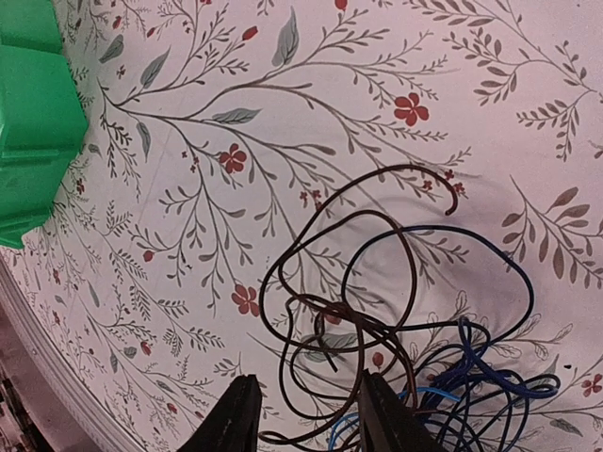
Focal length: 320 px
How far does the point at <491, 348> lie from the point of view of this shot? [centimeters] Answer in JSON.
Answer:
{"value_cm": 12.3}
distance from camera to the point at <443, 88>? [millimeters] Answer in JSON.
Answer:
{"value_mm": 117}
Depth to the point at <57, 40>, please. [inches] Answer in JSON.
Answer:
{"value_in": 8.6}
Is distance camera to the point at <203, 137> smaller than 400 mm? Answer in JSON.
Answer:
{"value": true}
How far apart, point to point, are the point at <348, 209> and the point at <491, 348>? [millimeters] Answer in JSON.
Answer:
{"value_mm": 94}
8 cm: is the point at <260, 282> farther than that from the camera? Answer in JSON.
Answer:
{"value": true}
